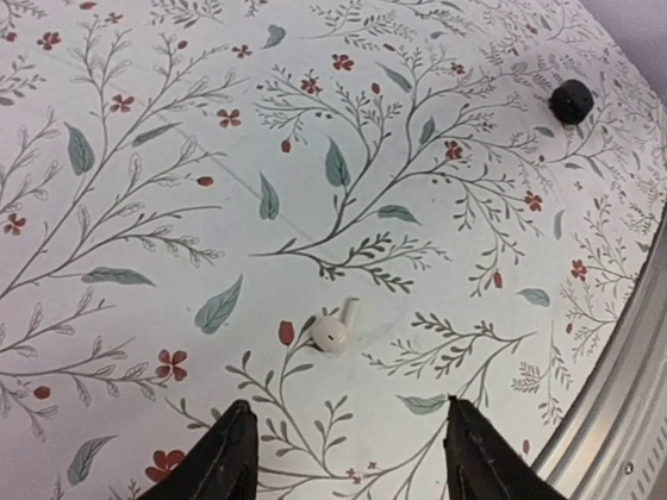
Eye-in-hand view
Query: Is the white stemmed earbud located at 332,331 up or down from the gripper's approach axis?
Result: down
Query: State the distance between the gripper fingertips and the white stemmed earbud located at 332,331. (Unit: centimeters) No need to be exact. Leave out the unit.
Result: 8
